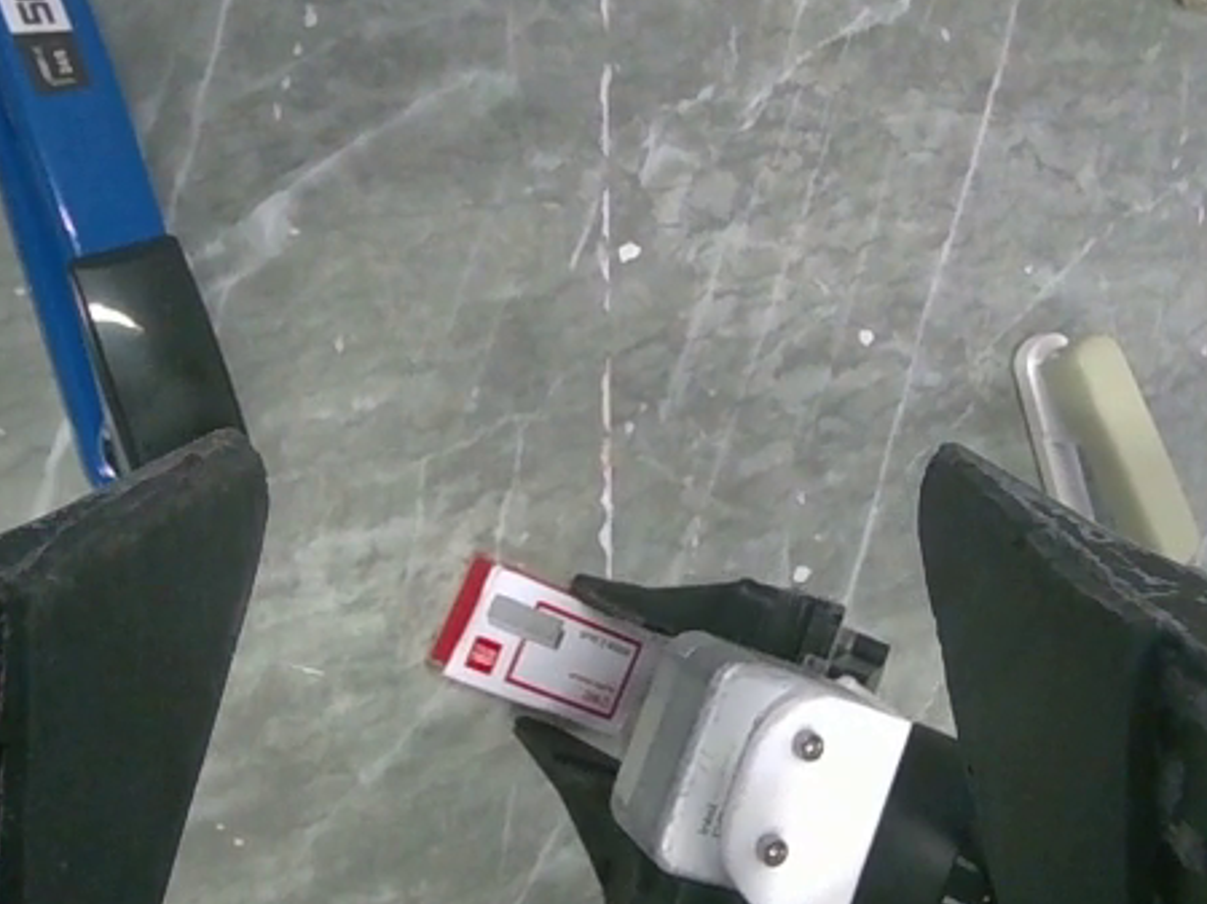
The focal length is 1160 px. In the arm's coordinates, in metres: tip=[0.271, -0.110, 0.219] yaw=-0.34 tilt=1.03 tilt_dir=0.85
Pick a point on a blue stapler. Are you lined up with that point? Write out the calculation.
Blue stapler: at (140, 374)
Going straight down, the gripper lands at: (222, 390)
Error right in the picture ≈ -0.031 m
Error up in the picture ≈ 0.006 m
Picture right, in the arm's axes = (cos(yaw), sin(yaw)) = (cos(-0.34), sin(-0.34)) = (0.943, -0.333)
Picture up, in the arm's axes = (-sin(yaw), cos(yaw)) = (0.333, 0.943)
Move = error right * picture right + error up * picture up = -0.031 * (0.943, -0.333) + 0.006 * (0.333, 0.943) = (-0.027, 0.016) m
Target = tip + move = (0.271, -0.110) + (-0.027, 0.016) = (0.244, -0.094) m
Length of the move = sqrt((-0.027)^2 + 0.016^2) = 0.031 m
Lined up (within 0.02 m)? 0.031 >= 0.02, so no
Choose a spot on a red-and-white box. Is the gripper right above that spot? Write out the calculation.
Red-and-white box: at (529, 647)
Going straight down, the gripper lands at: (222, 390)
Error right in the picture ≈ 0.092 m
Error up in the picture ≈ -0.081 m
Picture right, in the arm's axes = (cos(yaw), sin(yaw)) = (cos(-0.34), sin(-0.34)) = (0.943, -0.333)
Picture up, in the arm's axes = (-sin(yaw), cos(yaw)) = (0.333, 0.943)
Move = error right * picture right + error up * picture up = 0.092 * (0.943, -0.333) + (-0.081) * (0.333, 0.943) = (0.060, -0.107) m
Target = tip + move = (0.271, -0.110) + (0.060, -0.107) = (0.331, -0.217) m
Length of the move = sqrt(0.060^2 + (-0.107)^2) = 0.123 m
Lined up (within 0.02 m)? 0.123 >= 0.02, so no
